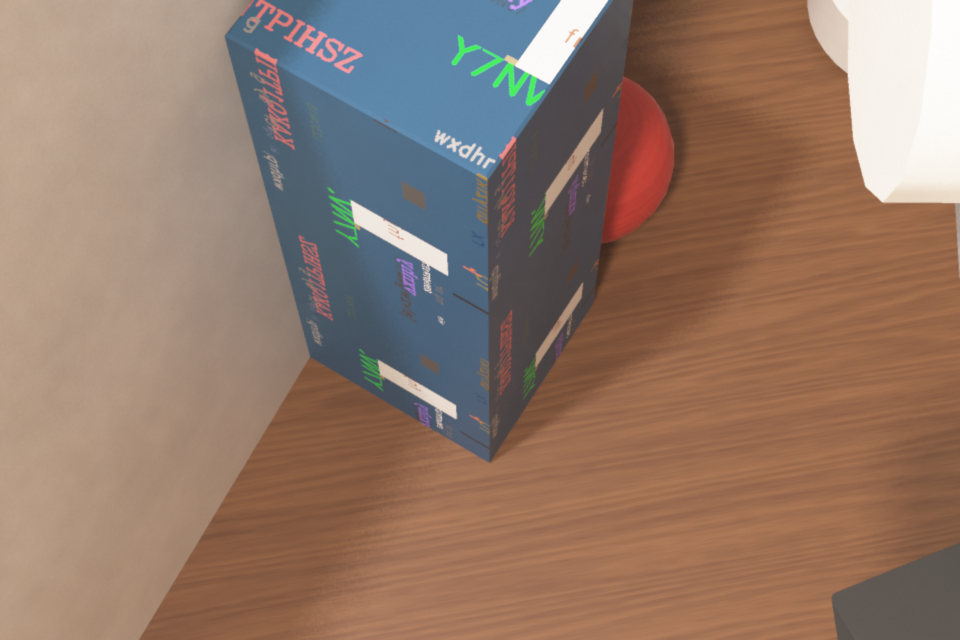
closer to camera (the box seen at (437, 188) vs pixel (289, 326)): The box seen at (437, 188)
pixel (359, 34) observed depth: 39.5 cm
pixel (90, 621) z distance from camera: 49.4 cm
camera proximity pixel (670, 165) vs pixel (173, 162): Pixel (173, 162)
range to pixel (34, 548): 43.0 cm
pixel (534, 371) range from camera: 55.4 cm
